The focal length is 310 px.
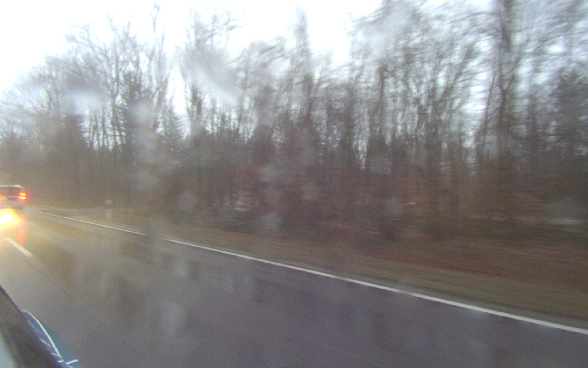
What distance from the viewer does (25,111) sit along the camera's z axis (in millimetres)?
55460

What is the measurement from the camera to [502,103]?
45.2ft

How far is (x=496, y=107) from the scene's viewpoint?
13.6m

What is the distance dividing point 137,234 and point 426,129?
11900mm

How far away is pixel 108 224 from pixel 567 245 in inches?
812

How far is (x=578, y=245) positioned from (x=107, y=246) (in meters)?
21.4

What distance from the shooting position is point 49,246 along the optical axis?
321 inches

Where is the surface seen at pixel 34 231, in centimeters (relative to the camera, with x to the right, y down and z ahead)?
(-970, 179, 1162)

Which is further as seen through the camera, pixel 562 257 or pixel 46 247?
pixel 562 257

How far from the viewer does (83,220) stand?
16574mm

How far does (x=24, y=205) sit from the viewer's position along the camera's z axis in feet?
66.7

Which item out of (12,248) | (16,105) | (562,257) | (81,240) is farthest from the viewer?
(16,105)

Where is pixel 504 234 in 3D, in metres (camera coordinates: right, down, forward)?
(10.40, 2.41, 14.75)

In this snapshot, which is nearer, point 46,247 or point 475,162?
point 46,247

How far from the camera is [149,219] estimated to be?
68.5 feet

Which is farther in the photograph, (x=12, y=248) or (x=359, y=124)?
(x=359, y=124)

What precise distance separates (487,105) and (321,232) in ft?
31.2

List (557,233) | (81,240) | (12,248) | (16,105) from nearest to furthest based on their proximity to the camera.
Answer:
(12,248) < (81,240) < (557,233) < (16,105)

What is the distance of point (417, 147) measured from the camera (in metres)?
13.2

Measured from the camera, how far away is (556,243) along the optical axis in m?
13.4

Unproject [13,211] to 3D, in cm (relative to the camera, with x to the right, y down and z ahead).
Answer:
(-1787, 178, 1977)

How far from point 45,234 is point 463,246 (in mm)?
15041

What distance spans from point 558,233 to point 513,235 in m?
3.57
